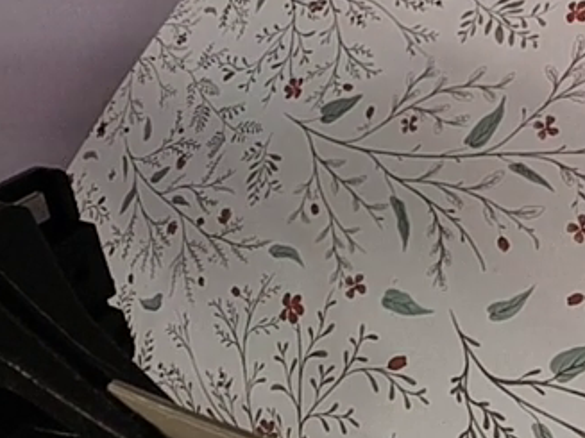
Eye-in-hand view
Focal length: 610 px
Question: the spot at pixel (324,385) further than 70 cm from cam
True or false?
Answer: false

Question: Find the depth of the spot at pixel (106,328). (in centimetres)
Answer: Approximately 18.8 cm.

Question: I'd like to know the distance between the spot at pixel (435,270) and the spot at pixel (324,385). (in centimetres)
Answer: Somewhere around 9.2 cm.

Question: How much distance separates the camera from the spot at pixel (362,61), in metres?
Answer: Roughly 0.407 m from the viewpoint.

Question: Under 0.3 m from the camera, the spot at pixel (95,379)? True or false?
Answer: true

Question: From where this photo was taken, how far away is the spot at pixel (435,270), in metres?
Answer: Depth: 0.320 m.

